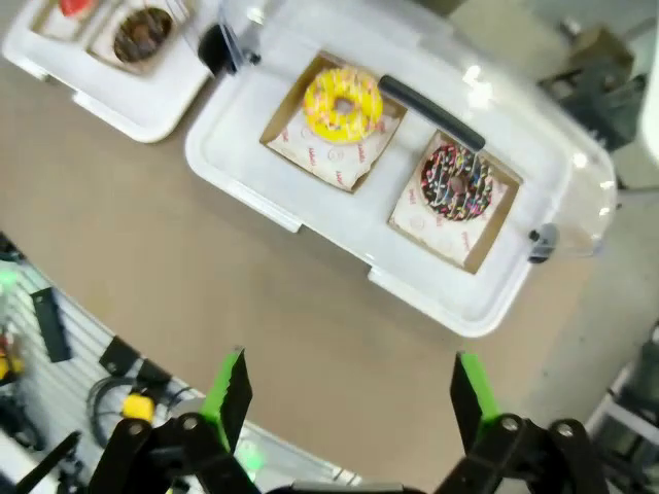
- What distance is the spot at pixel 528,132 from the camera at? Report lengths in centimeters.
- approx. 45.2 centimeters
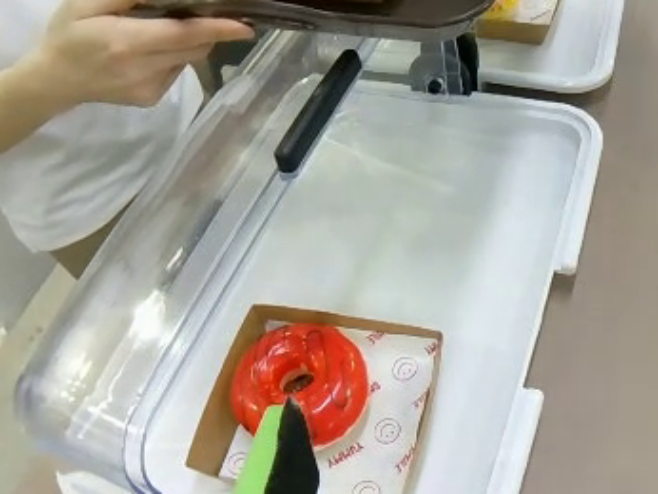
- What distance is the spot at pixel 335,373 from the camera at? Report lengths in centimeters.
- approx. 44.2 centimeters
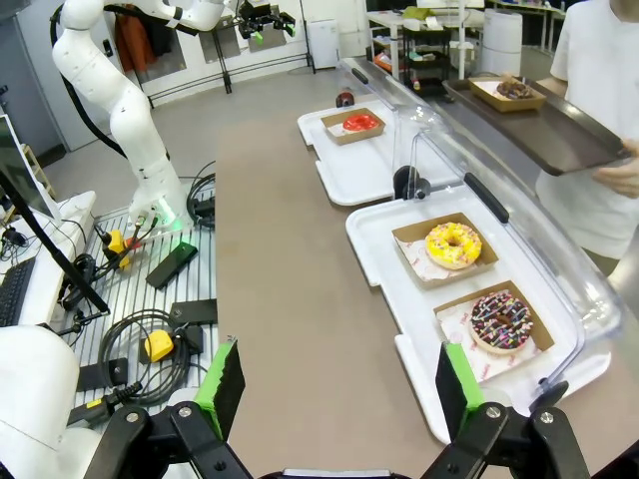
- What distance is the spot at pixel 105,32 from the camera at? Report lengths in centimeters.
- approx. 298.1 centimeters
